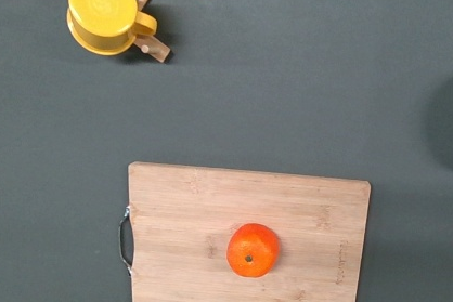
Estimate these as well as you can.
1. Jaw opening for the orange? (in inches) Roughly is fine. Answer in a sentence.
The span of the orange from edge to edge is 3 in.
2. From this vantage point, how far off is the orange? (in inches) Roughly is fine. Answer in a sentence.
The distance between the camera and the orange comes out to 21 in.
